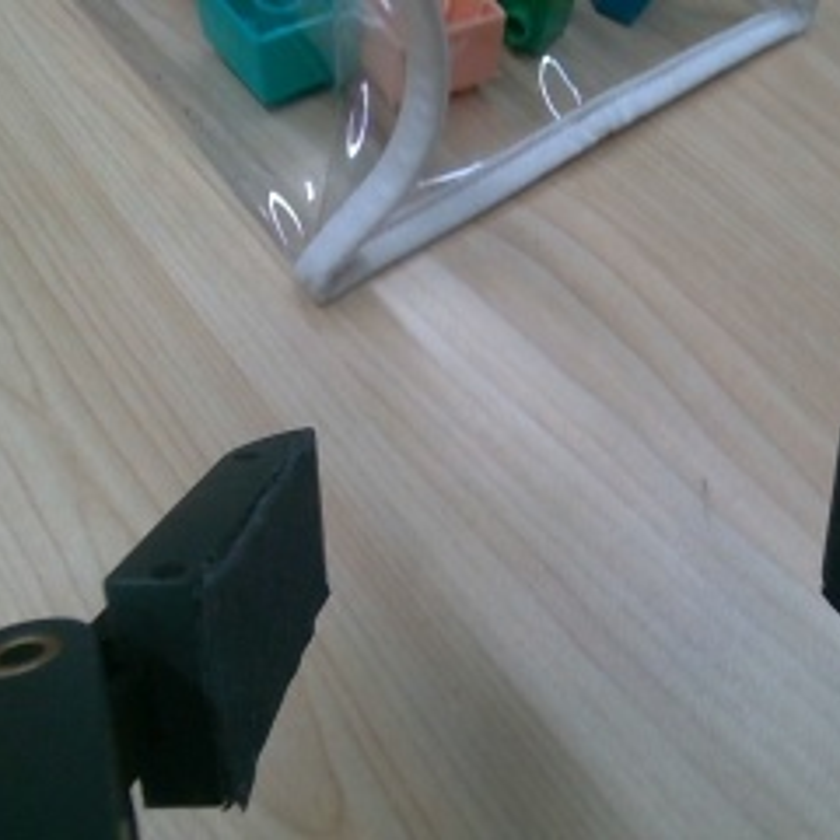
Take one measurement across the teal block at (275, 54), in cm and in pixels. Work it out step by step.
True span: about 3.1 cm
Edge pixels: (218, 54), (334, 54)
Span in the image = 334 - 218 = 116 px
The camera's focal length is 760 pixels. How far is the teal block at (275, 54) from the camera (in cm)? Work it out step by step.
Depth = focal length * true span / span in the image = 760 * 3.1 / 116 = 20.3 cm
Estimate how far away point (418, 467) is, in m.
0.166
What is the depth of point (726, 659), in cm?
15.8
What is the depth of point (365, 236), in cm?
17.1
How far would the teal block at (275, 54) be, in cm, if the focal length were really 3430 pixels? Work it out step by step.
Depth = focal length * true span / span in the image = 3430 * 3.1 / 116 = 91.7 cm
